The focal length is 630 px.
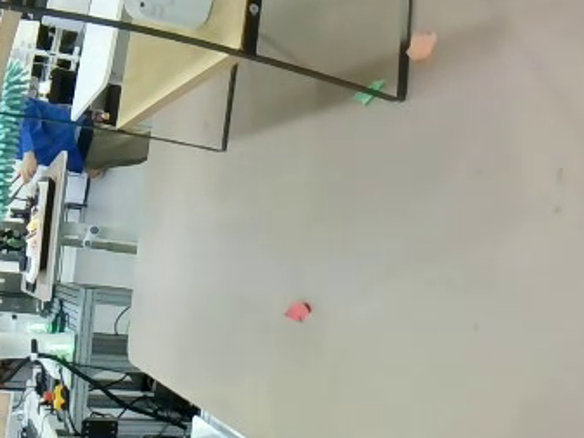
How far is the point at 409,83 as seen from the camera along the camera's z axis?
54.7 cm

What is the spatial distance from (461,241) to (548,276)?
89 millimetres

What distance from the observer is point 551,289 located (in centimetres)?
38.3

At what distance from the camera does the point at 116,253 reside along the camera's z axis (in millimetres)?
3131

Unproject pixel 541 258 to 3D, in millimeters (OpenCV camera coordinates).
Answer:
(167, 23, 393)

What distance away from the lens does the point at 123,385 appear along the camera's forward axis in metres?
2.68

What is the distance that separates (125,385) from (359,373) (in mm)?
2366

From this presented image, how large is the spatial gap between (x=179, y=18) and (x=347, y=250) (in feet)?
0.88

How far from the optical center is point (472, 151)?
46.8 cm

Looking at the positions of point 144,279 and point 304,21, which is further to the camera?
point 144,279

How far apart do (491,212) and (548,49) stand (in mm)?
127

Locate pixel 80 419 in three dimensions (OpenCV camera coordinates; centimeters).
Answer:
(-83.4, 78.2, 226.2)

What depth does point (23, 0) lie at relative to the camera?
0.40 metres

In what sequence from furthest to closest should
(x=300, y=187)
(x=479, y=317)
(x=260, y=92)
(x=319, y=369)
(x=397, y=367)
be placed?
(x=260, y=92)
(x=300, y=187)
(x=319, y=369)
(x=397, y=367)
(x=479, y=317)

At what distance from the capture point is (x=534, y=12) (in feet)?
1.39

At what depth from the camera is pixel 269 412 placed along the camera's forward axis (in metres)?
0.68

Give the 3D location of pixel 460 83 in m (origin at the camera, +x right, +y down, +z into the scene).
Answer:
(0.136, -0.112, 0.488)

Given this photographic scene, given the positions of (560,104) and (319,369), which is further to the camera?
(319,369)

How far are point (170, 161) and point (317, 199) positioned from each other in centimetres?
52.6

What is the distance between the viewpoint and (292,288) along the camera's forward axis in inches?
26.71

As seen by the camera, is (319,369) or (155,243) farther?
(155,243)

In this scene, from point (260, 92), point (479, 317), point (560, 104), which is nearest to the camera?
point (560, 104)

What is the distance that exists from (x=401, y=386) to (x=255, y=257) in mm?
319
